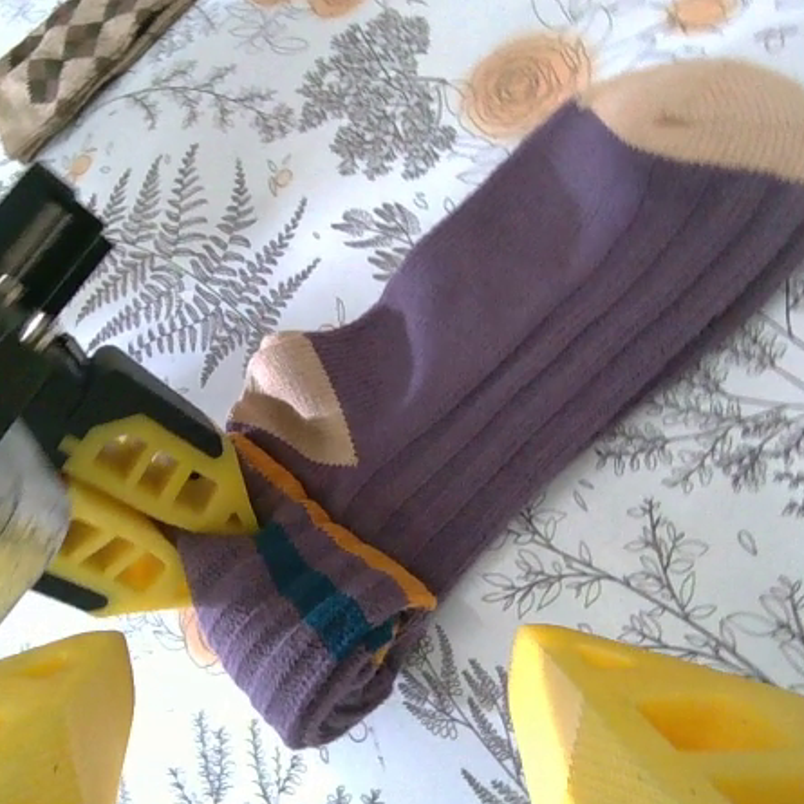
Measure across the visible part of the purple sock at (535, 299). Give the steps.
Actual span ~ 20.5 cm
Opposite edges: (207, 642), (758, 69)
Span in the image = sqrt((758 - 207)**2 + (642 - 69)**2) = 795 px
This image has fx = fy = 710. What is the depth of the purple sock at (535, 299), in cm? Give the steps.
Depth = focal length * actual span / span in the image = 710 * 20.5 / 795 = 18.3 cm
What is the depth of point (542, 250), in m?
0.196
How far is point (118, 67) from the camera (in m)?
0.343
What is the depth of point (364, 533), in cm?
19.5
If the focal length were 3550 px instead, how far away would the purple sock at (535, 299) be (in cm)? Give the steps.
Depth = focal length * actual span / span in the image = 3550 * 20.5 / 795 = 91.5 cm
